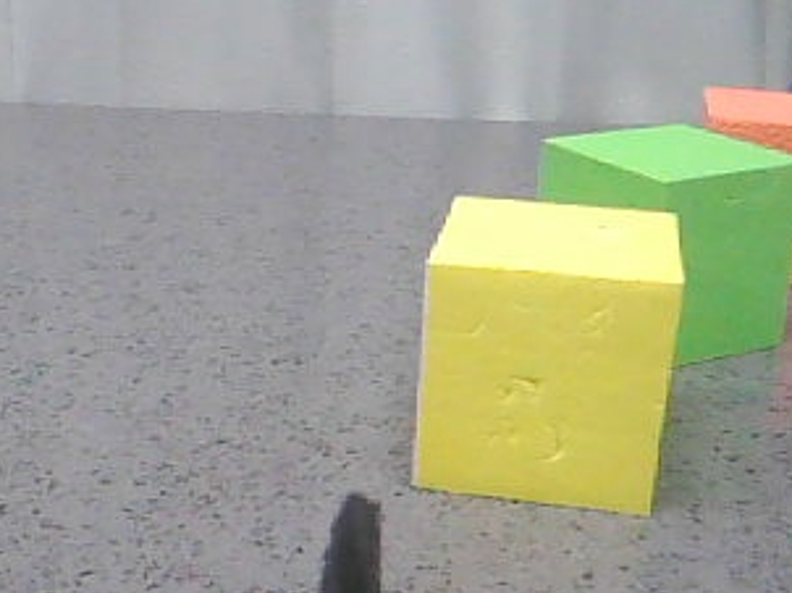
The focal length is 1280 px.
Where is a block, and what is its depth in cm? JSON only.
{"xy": [549, 300], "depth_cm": 30.3}
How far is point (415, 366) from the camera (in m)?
0.406
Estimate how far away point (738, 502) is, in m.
0.328
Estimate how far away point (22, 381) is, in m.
0.389
